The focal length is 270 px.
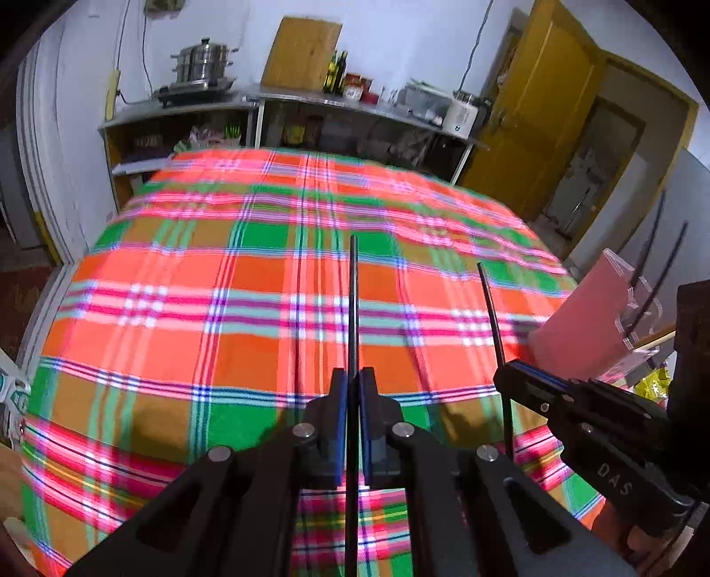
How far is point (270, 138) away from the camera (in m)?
1.159

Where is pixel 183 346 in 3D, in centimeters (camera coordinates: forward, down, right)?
(16.5, 2.9, -11.8)

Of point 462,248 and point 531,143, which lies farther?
point 531,143

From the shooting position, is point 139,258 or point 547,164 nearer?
point 139,258

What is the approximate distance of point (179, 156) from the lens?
0.363 m

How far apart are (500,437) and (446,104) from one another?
147.5 centimetres

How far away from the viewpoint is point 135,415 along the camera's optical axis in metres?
0.125

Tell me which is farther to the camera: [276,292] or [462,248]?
[462,248]

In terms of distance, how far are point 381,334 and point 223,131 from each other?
3.685ft

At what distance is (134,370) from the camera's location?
142mm

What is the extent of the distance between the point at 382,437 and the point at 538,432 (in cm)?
21.4

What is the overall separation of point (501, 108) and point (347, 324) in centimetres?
152.7

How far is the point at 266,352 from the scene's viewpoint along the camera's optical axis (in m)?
0.181

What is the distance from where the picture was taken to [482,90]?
1182mm

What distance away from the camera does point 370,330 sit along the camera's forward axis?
21.7 cm

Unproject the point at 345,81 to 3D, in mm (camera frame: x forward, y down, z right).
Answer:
(1063, -1157, -27)

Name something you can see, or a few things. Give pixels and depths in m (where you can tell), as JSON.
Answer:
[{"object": "steamer pot", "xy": [202, 62]}, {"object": "thin black chopstick", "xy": [353, 306], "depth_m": 0.148}, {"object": "yellow door", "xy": [546, 115], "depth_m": 1.007}, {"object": "plaid tablecloth", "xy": [248, 310], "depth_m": 0.198}, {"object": "kettle", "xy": [461, 115], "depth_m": 0.964}]

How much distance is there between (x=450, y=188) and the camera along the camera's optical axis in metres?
0.511
